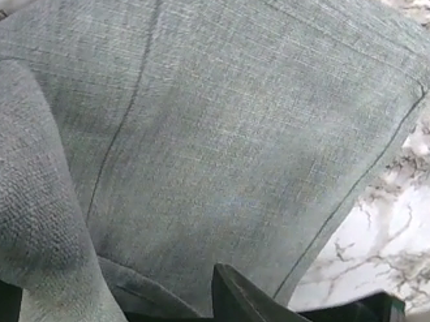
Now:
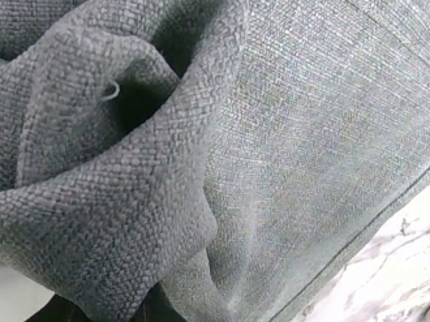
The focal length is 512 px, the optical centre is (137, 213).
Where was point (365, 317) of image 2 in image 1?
out of view
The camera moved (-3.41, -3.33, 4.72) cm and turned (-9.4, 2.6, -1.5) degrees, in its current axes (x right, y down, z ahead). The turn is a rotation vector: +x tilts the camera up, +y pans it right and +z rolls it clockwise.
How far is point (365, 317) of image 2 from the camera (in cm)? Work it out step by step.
Same point in image 1: out of view, so can't triangulate
Depth: about 37.3 cm
